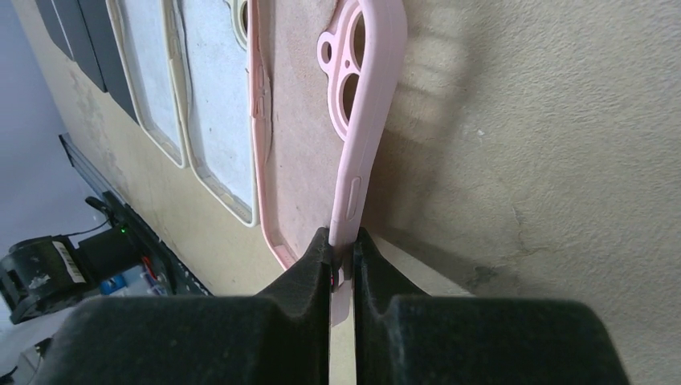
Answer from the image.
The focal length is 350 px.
<question>What's the camera's distance to point (331, 86)? A rough figure will do. Spell it out.</question>
<answer>Twelve centimetres</answer>
<question>How far off is point (449, 63) from point (331, 86)? A rough figure will do. Spell it out.</question>
<answer>Four centimetres</answer>
<question>How far off is point (449, 63) from whoever took this picture? A rough figure will do. Spell it out.</question>
<answer>Ten centimetres</answer>
<question>Distance from camera: which is greater, point (43, 59) or point (435, 157)?</question>
<answer>Point (43, 59)</answer>
<question>which one is more distant point (220, 368) or point (404, 263)</question>
<answer>Point (404, 263)</answer>
<question>Could you estimate how far point (402, 192) is from the camera? A rough figure will do. Spell it out.</question>
<answer>Thirteen centimetres</answer>
<question>Distance, point (404, 263) to point (43, 59)? A rough figure will do. Spell it out.</question>
<answer>Fifty-nine centimetres</answer>
